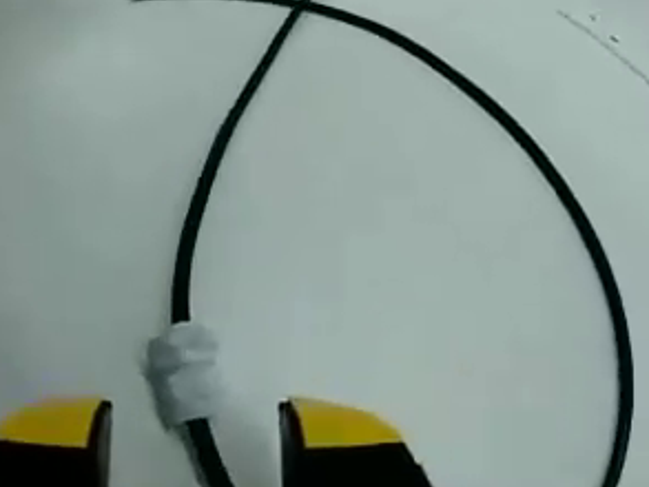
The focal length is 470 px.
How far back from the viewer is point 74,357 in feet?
0.48

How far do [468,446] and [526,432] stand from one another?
0.087 feet

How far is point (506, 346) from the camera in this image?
0.581 ft

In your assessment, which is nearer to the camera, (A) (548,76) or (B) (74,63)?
(B) (74,63)

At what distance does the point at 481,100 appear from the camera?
0.26m

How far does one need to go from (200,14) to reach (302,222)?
178mm

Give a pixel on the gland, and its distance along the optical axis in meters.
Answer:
[182, 372], 0.135 meters

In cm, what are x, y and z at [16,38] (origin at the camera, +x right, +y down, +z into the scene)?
(-20.3, -13.9, 24.2)

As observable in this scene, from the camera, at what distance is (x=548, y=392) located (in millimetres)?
168

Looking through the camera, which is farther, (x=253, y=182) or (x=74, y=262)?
(x=253, y=182)

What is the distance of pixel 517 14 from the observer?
34.4 cm

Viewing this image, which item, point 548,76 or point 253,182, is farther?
point 548,76

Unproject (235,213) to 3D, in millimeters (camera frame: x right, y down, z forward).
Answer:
(-37, -12, 191)

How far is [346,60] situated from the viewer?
0.863ft

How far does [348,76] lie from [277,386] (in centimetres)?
17.6

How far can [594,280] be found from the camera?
20.2cm

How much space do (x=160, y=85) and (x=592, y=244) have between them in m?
0.24

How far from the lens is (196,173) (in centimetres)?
20.0
